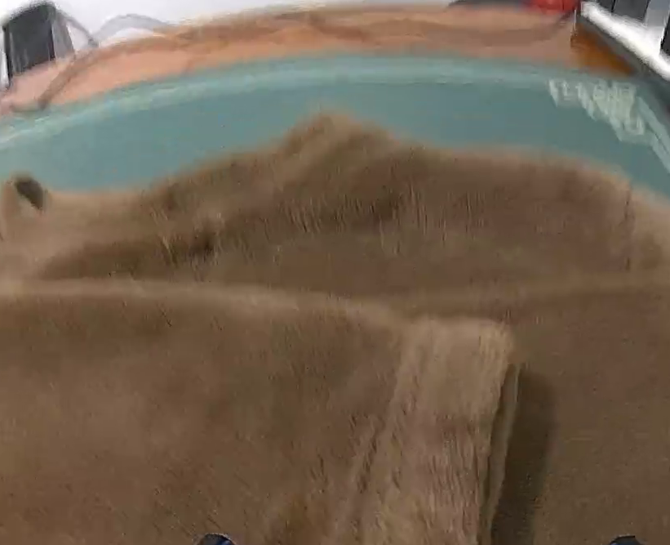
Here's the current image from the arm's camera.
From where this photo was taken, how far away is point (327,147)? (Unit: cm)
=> 20.5
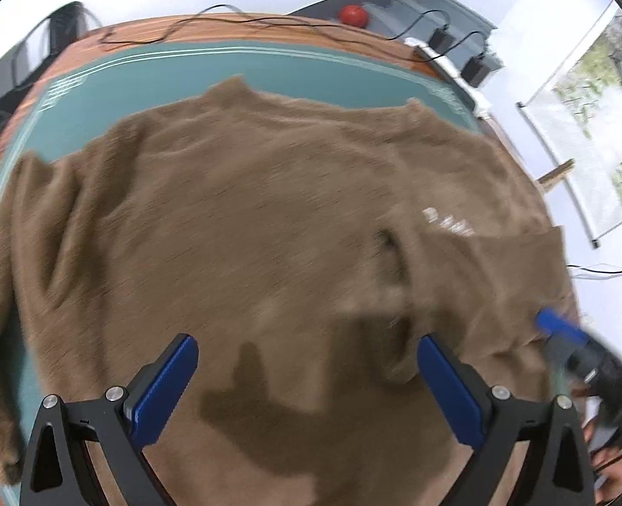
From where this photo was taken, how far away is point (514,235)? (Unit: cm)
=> 25.8
